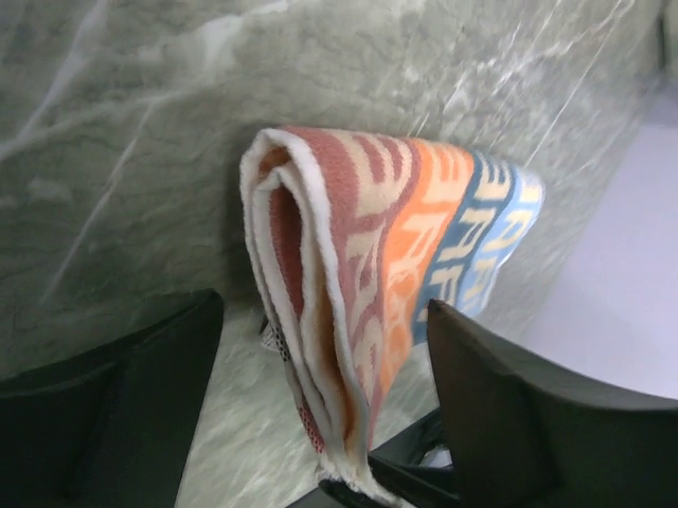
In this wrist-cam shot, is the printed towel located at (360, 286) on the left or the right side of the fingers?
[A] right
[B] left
A
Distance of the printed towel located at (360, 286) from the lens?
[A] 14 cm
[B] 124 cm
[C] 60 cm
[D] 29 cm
A
